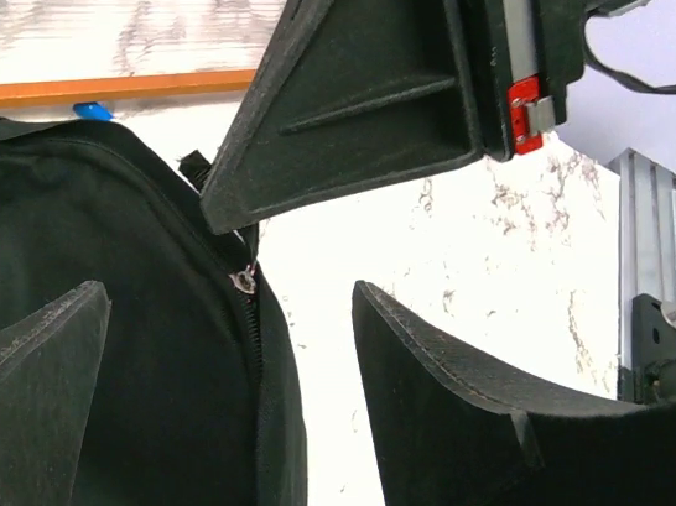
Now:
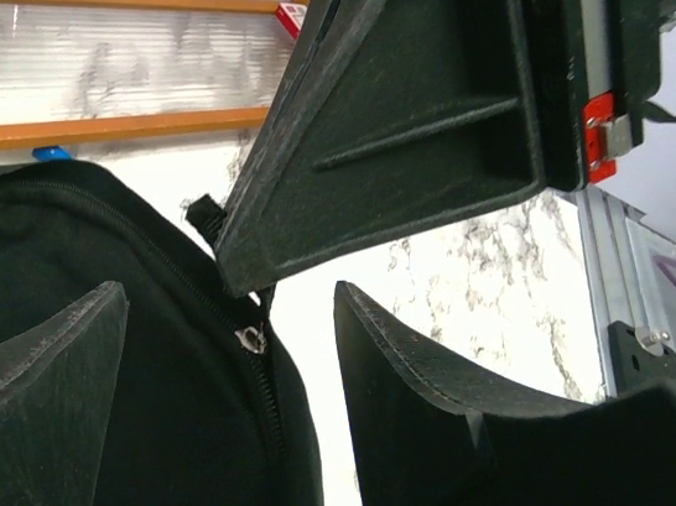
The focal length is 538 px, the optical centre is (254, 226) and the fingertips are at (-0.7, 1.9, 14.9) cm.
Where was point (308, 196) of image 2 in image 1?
[277, 155]
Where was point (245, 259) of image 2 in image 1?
[223, 205]
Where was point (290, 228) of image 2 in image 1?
[261, 181]
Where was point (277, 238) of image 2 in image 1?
[250, 188]
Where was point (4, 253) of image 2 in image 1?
[39, 199]
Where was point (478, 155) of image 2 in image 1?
[433, 123]
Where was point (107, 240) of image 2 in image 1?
[125, 191]
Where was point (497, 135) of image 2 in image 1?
[448, 107]
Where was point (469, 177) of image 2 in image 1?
[424, 143]
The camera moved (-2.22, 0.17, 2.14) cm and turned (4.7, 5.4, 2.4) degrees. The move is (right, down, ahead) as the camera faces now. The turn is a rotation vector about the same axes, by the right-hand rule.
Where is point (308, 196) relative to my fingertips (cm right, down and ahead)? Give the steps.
In image 1: (277, 155)
Lens distortion: small
Corrected for the turn = (277, 155) rotated by (-4.7, -5.4, -2.4) degrees = (224, 200)
Shift in x = 224 − 308 = -84 px
Pixels from centre = 224 − 254 = -30 px
Depth = (focal length × move right − pixels from centre × move ahead) / shift = (538 × (-2.22) − (-30) × 2.14) / (-84) = (-1194.36 − (-64.2)) / (-84) = -1130.16 / (-84) = 13.5 cm
Right of the camera = (x − centre x) × depth / focal length = (308 − 254) × 13.5 / 538 = 1.4 cm
Down from the camera = (y − centre y) × depth / focal length = (196 − 226) × 13.5 / 538 = -0.8 cm
From the fingertips = (right, down, depth) − fingertips = (1.4, -0.8, 13.5) − (-0.7, 1.9, 14.9) = (2.1, -2.7, -1.4) cm
If I closed now, would that point be between the fingertips? no
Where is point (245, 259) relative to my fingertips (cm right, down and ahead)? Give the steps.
In image 1: (223, 205)
Lens distortion: small
Corrected for the turn = (223, 205) rotated by (-4.7, -5.4, -2.4) degrees = (172, 252)
Shift in x = 172 − 245 = -73 px
Pixels from centre = 172 − 254 = -82 px
Depth = (focal length × move right − pixels from centre × move ahead) / shift = (538 × (-2.22) − (-82) × 2.14) / (-73) = (-1194.36 − (-175.48)) / (-73) = -1018.88 / (-73) = 14.0 cm
Right of the camera = (x − centre x) × depth / focal length = (245 − 254) × 14.0 / 538 = -0.2 cm
Down from the camera = (y − centre y) × depth / focal length = (259 − 226) × 14.0 / 538 = 0.9 cm
From the fingertips = (right, down, depth) − fingertips = (-0.2, 0.9, 14.0) − (-0.7, 1.9, 14.9) = (0.5, -1.0, -0.9) cm
If I closed now, would that point be between the fingertips? maybe
